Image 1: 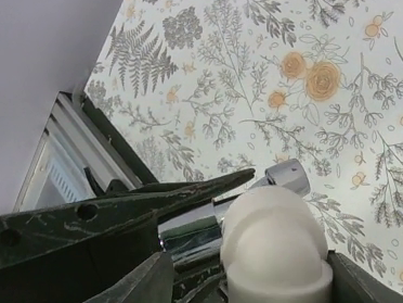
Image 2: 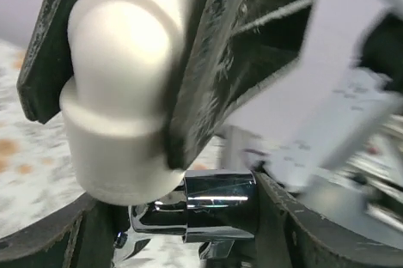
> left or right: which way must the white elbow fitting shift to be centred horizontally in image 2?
right
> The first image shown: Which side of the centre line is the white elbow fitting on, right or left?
right
